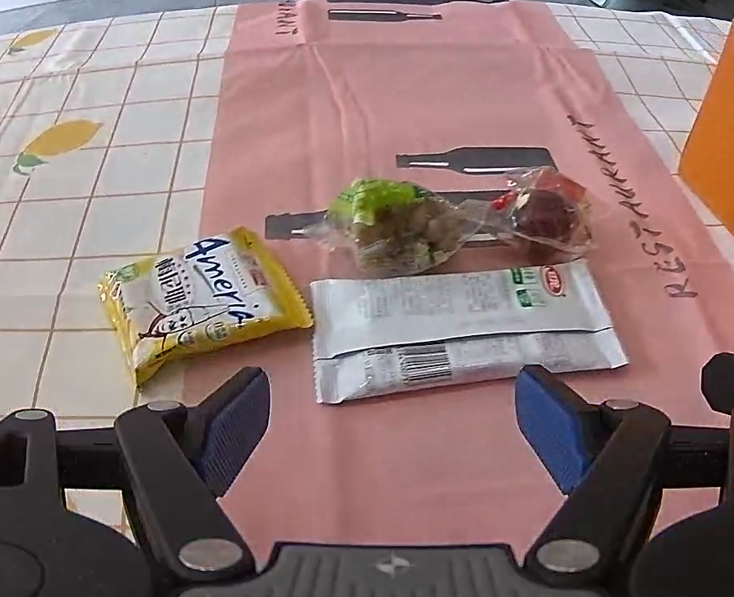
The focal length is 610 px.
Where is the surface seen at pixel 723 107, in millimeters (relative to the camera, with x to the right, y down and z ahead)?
(213, -110, 305)

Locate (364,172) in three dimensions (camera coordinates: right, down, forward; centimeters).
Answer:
(-0.2, -7.3, 34.7)

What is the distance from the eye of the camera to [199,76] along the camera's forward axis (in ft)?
1.345

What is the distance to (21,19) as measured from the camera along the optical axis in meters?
1.393

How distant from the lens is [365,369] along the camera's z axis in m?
0.253

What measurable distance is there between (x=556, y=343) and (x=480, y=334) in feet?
0.115

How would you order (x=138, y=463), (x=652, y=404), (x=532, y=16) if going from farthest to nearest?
(x=532, y=16) → (x=652, y=404) → (x=138, y=463)

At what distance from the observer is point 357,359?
25.6cm

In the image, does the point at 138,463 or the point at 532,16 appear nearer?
the point at 138,463

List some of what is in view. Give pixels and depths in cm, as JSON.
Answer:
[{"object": "silver packet", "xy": [463, 333], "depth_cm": 26.3}, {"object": "yellow packet", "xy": [199, 301], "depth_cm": 26.4}, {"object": "pink mat", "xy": [406, 81], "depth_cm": 41.3}]

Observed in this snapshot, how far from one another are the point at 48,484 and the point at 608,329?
0.252m

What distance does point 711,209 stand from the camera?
0.340 m

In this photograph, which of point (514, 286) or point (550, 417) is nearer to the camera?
point (550, 417)

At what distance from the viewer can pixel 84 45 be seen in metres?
0.449

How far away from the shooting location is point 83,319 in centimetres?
27.2

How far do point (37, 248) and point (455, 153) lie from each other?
0.828 feet

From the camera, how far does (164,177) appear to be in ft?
1.116
